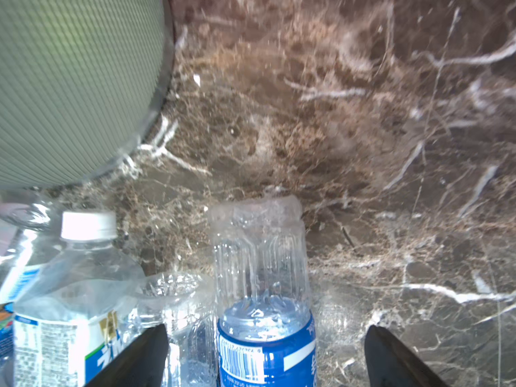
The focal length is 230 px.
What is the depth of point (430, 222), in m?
0.172
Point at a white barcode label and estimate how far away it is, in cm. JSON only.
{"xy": [243, 359], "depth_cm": 12.7}
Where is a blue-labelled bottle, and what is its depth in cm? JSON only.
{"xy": [265, 323], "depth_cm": 13.1}
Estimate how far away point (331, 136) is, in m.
0.176
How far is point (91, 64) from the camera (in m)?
0.130
